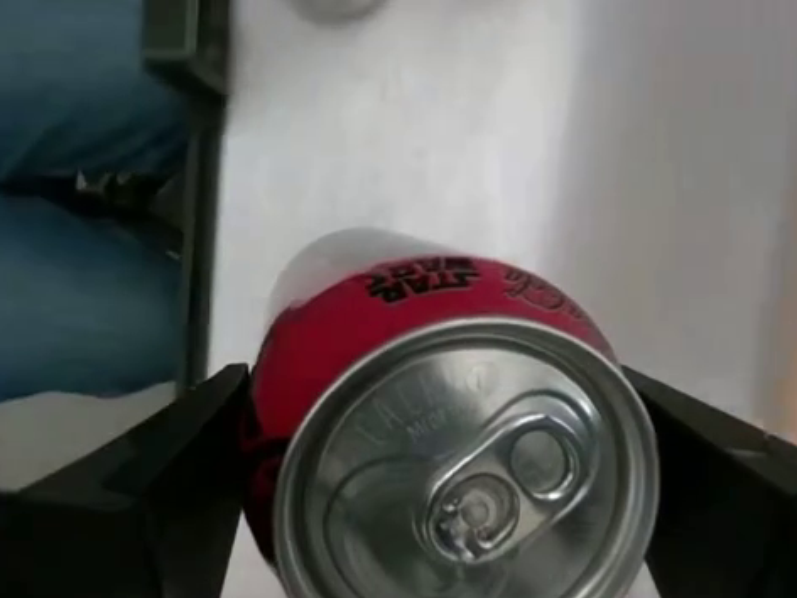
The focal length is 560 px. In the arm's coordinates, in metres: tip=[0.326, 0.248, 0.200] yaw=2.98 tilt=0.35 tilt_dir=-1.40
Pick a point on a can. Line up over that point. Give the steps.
Can: pixel (450, 438)
Where the gripper would land: (440, 400)
Error right in the picture ≈ 0.002 m
Error up in the picture ≈ 0.001 m
Picture right, in the arm's axes = (cos(yaw), sin(yaw)) = (cos(2.98), sin(2.98)) = (-0.987, 0.161)
Picture up, in the arm's axes = (-sin(yaw), cos(yaw)) = (-0.161, -0.987)
Move = error right × picture right + error up × picture up = 0.002 × (-0.987, 0.161) + 0.001 × (-0.161, -0.987) = (-0.002, -0.001) m
New position = tip + move = (0.326, 0.248) + (-0.002, -0.001) = (0.324, 0.247) m
Length of the move = √((-0.002)² + (-0.001)²) = 0.002 m
Lined up before moving (within 0.02 m)? 0.002 < 0.02, so yes
